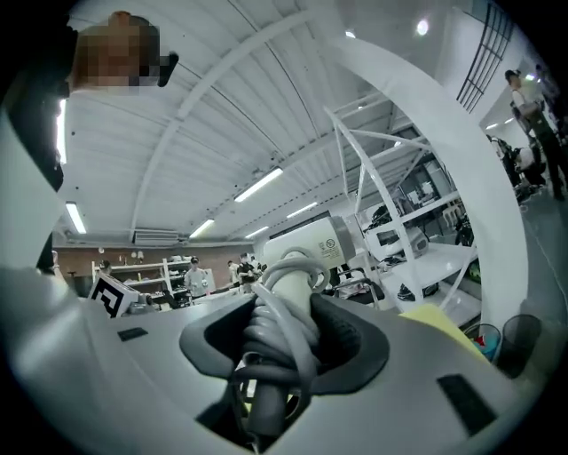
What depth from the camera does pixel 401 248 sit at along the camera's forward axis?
100.0cm

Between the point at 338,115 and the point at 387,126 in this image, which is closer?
the point at 338,115

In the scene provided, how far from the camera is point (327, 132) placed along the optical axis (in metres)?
2.169

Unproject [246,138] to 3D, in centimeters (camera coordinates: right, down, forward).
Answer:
(-61.4, -141.8, 184.3)

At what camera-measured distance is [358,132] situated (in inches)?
28.15

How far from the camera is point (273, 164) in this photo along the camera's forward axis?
2670 mm

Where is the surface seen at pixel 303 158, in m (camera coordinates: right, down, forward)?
(0.341, -1.347, 2.419)

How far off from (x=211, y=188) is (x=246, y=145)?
1.299 metres

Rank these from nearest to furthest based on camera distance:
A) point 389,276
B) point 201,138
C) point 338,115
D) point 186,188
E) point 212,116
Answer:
point 338,115 < point 212,116 < point 201,138 < point 389,276 < point 186,188

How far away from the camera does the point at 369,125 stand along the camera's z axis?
92.5cm

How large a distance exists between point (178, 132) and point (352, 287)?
2.853m

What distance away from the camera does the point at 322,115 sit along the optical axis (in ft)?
5.796

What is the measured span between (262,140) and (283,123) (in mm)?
453

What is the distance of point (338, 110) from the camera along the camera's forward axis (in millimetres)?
784

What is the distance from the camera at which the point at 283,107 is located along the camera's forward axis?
1519mm

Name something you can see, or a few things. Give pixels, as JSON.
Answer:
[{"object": "hair dryer", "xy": [302, 245]}]

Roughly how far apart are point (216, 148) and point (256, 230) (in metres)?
3.780

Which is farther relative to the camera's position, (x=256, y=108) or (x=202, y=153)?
(x=202, y=153)
